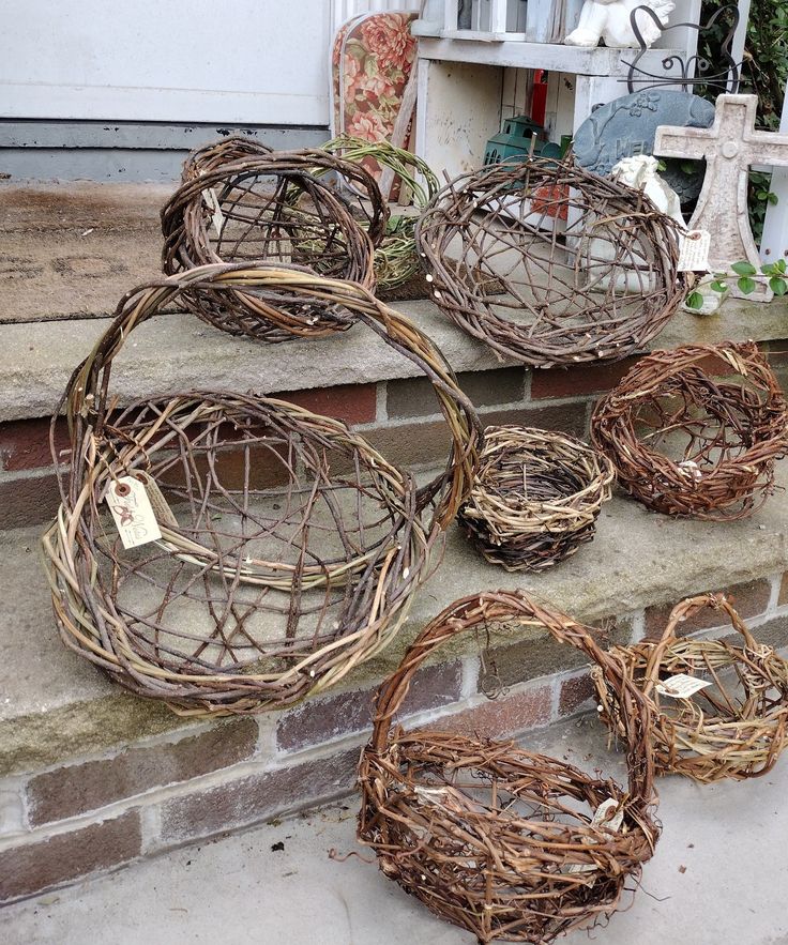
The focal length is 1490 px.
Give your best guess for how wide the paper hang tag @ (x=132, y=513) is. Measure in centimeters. 4.0 centimeters
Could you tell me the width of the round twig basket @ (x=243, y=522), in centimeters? 45.8 centimeters
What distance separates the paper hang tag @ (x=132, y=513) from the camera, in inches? 61.6 inches
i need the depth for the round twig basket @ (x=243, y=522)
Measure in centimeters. 178.7 centimeters
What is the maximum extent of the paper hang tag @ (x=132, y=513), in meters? 0.073 meters
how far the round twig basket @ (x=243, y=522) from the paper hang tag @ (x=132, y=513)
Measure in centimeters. 24.2 centimeters
